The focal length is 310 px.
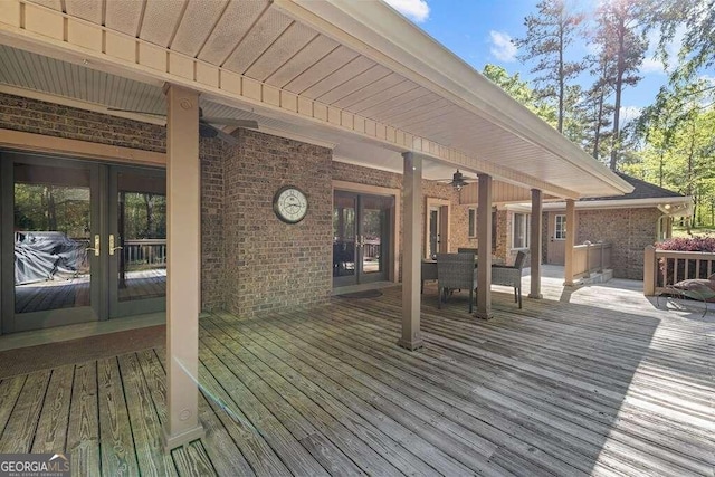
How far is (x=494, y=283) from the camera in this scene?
19.6ft

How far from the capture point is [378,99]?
2588 millimetres

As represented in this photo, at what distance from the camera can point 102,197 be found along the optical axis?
4.18 meters

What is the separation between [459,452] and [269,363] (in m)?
2.00

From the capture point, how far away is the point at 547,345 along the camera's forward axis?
3.84m

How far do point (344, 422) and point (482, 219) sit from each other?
373 centimetres

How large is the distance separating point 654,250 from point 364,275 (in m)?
6.42

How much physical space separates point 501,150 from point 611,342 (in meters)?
2.87

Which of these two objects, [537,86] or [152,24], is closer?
[152,24]

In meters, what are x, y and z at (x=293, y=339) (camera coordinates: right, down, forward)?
(-0.82, 1.28, 3.92)

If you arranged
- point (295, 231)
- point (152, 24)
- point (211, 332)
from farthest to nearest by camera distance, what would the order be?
point (295, 231) → point (211, 332) → point (152, 24)

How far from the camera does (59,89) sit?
3.33 metres

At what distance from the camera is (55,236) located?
13.0 feet

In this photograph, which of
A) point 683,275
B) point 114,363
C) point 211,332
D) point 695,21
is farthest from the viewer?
point 695,21

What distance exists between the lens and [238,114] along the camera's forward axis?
3943 mm

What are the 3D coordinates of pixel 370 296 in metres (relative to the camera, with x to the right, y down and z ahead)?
(0.26, 1.20, 6.35)

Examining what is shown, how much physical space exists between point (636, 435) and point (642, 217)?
10890 millimetres

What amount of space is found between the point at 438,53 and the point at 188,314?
245 cm

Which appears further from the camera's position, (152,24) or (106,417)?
(106,417)

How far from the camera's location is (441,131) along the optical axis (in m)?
3.32

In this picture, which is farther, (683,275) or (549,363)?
(683,275)

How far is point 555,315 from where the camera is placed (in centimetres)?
524

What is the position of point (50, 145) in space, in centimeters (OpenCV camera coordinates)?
(-360, -109, 362)
